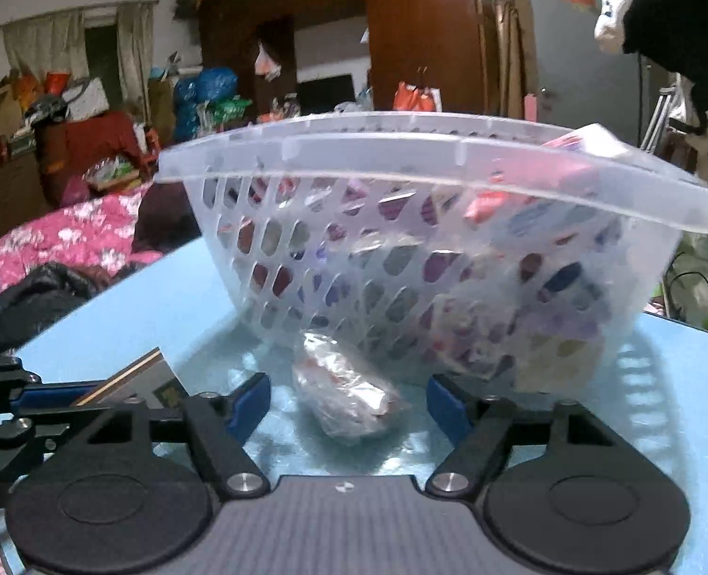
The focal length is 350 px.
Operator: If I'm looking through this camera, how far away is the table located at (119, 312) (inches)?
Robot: 10.4 inches
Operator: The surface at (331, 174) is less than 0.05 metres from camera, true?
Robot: no
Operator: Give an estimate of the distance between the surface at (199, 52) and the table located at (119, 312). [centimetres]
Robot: 379.4 centimetres
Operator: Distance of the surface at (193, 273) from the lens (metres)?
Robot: 0.321 metres
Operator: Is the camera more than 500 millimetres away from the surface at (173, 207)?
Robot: yes
